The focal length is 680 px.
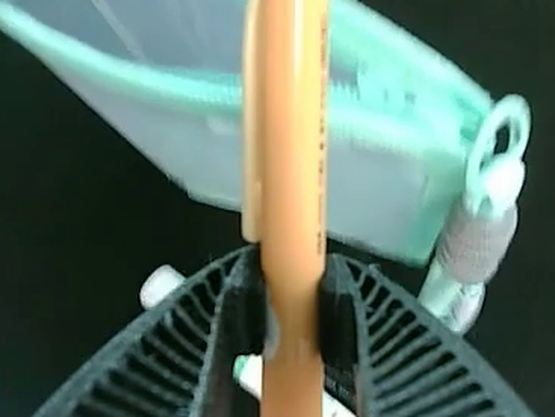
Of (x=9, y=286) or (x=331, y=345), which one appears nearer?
(x=331, y=345)

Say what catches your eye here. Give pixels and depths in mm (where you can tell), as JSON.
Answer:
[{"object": "yellow pen", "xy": [286, 98], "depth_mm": 124}, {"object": "pouch", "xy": [215, 98]}]

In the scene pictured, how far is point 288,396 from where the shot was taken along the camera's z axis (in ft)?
0.45

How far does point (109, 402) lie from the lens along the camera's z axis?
9.6 centimetres

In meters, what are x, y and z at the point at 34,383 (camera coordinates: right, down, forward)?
(-0.116, 0.083, 0.343)

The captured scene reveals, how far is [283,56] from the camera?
12.2 cm

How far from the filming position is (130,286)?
35.9 centimetres

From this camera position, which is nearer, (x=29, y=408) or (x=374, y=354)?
(x=374, y=354)

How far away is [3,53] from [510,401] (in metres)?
0.42

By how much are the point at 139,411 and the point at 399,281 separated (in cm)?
26.5

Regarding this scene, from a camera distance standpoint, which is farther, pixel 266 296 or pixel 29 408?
pixel 29 408

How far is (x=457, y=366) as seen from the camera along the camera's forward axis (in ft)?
0.32

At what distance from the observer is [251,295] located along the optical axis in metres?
0.13

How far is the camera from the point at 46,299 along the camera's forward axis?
1.181ft

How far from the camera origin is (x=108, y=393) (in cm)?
9.7

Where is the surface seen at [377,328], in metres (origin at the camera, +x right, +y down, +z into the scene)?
(0.016, 0.020, 0.113)

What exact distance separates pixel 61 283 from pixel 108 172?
6.6 centimetres

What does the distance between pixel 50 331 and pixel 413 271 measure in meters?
0.18
